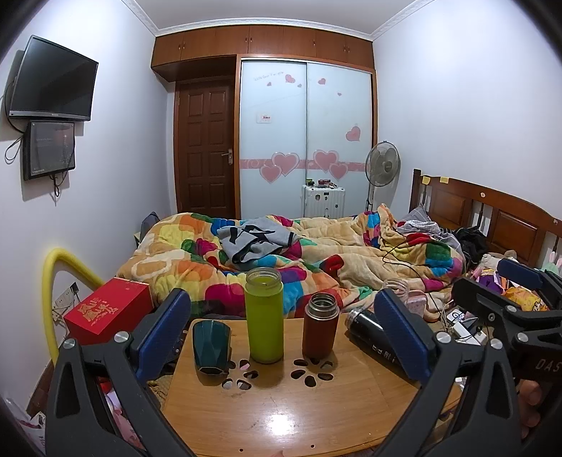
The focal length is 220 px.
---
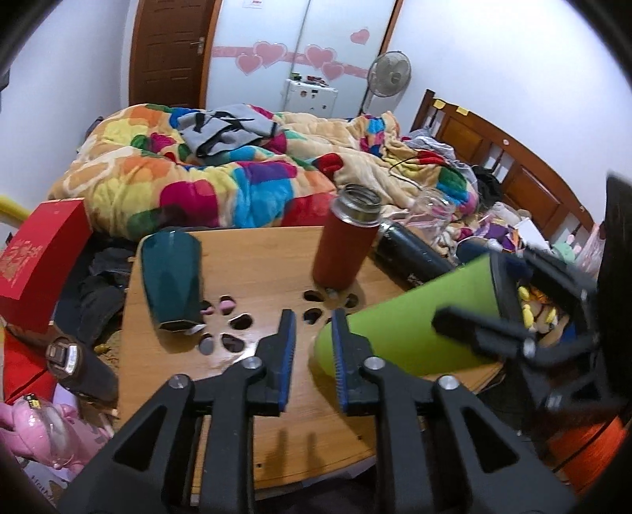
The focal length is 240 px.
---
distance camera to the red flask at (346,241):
0.253 m
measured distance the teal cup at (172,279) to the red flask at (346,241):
0.178 m
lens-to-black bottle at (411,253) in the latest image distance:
0.326 m
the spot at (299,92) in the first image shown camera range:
1.986 m
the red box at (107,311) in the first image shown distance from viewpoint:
0.403 m
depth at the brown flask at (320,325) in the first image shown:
0.332 m
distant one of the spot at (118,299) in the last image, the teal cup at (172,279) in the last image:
the spot at (118,299) in the last image
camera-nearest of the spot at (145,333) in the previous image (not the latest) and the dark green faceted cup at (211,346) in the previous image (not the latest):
the spot at (145,333) in the previous image (not the latest)
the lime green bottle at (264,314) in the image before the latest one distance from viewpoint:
0.320 m
